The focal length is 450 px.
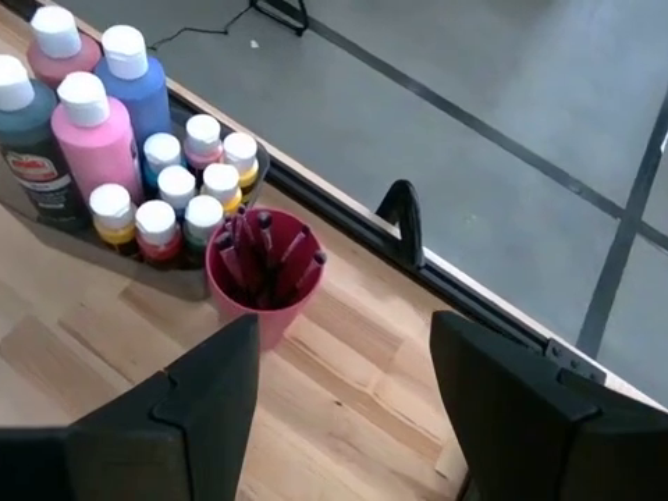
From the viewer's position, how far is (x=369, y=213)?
1.562 feet

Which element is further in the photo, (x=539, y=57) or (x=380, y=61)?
(x=539, y=57)

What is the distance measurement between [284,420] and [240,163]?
0.704 feet

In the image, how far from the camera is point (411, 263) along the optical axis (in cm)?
43.8

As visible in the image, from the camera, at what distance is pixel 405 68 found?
6.289ft

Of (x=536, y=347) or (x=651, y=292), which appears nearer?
(x=536, y=347)

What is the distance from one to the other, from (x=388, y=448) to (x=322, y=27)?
190.5cm

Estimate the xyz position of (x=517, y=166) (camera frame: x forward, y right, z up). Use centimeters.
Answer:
(179.9, 71.5, 33.0)

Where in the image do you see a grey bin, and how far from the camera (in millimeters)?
(10, 188), 333 millimeters

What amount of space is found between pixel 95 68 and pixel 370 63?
1723 mm

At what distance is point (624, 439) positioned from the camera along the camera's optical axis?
2.03 inches

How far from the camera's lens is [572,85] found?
2.128 meters

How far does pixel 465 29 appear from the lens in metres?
2.144

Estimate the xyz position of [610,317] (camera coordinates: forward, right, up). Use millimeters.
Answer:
(1562, 933, -229)

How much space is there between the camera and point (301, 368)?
394 millimetres

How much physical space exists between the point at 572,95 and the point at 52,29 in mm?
2278

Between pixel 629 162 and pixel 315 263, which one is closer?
pixel 315 263

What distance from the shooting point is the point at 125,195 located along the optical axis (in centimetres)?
31.8
